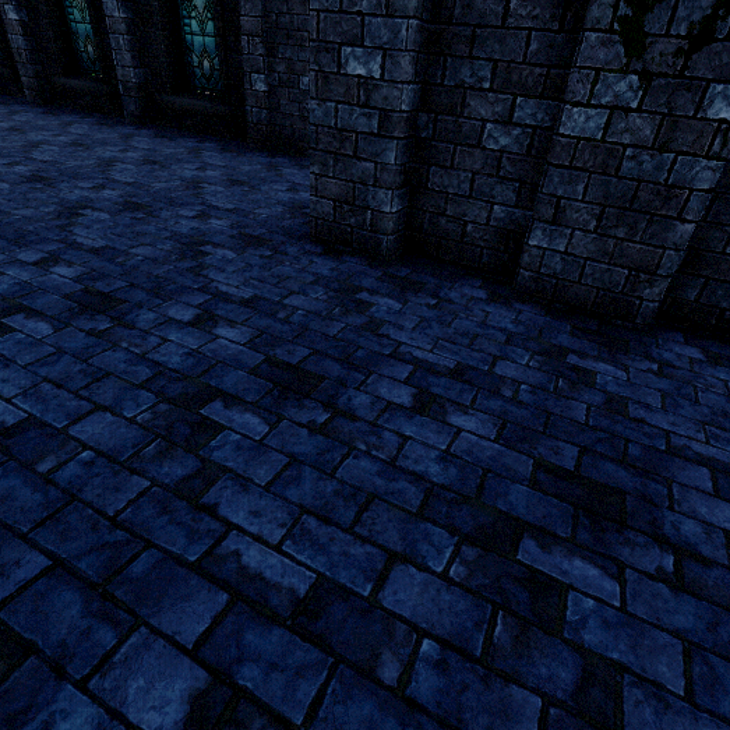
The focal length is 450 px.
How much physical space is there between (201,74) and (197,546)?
357 inches

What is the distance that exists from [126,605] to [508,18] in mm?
3752

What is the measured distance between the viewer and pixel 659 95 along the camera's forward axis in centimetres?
246

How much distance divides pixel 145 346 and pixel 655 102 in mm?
3252

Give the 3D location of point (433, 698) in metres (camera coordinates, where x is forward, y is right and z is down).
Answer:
(1.25, 0.19, 0.91)

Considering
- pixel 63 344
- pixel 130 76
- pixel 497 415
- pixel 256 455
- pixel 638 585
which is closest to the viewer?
pixel 638 585

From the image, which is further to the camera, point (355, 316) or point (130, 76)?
point (130, 76)

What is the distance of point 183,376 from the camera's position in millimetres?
2351

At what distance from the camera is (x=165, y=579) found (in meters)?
1.49

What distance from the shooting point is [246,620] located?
1397 millimetres

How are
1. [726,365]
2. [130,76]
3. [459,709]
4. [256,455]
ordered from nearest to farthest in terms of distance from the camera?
[459,709], [256,455], [726,365], [130,76]

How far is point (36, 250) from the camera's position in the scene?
3501 mm

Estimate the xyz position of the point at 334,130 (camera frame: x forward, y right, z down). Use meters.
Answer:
(3.50, -0.24, -1.87)

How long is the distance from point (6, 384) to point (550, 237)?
3.33m

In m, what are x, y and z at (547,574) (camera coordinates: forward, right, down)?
(1.57, 0.64, 0.73)

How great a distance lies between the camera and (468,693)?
127 cm

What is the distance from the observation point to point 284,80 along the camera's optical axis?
691 cm

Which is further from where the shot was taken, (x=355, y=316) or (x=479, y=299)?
(x=479, y=299)

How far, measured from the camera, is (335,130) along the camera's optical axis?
3.50 meters

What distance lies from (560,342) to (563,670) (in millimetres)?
2030

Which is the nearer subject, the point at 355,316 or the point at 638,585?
the point at 638,585

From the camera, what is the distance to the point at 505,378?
99.3 inches

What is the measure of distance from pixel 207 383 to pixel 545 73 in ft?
9.67
